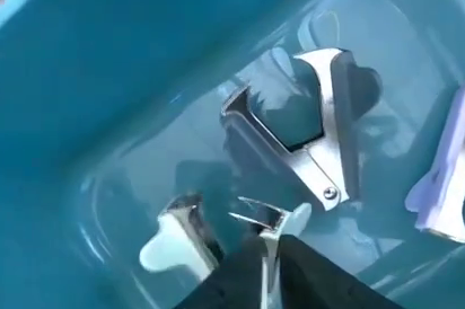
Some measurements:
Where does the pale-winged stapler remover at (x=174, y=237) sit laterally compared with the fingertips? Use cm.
3.3 centimetres to the left
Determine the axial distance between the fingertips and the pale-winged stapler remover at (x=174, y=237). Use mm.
21 millimetres
